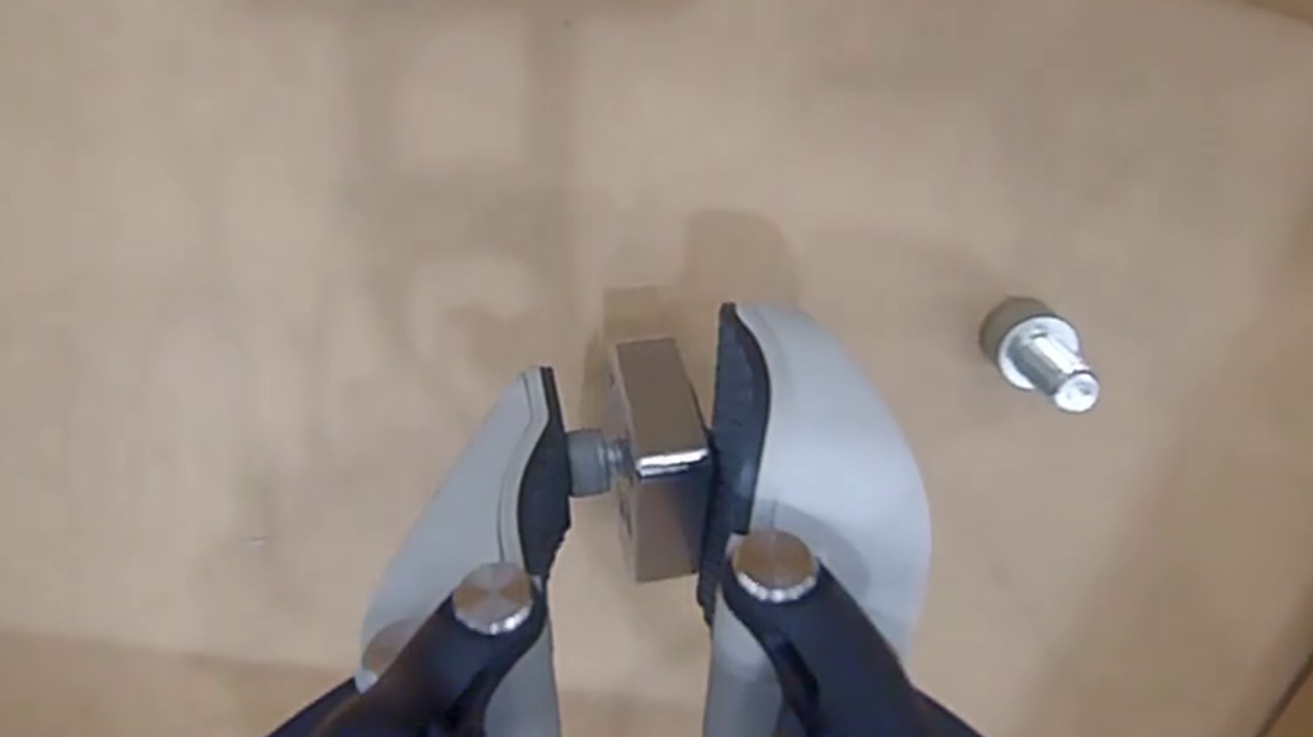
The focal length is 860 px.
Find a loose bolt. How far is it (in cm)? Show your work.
Pixel: (1039, 354)
Edge pixels: (989, 315), (1097, 396)
Size in the image = √((1097 - 989)² + (396 - 315)²) = 135 px
Physical size ≈ 2.0 cm
Depth = focal length × physical size / size in the image = 860 × 2.0 / 135 = 12.7 cm
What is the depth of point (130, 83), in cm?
12.1
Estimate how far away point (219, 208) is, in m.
0.129
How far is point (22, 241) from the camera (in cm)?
13.0
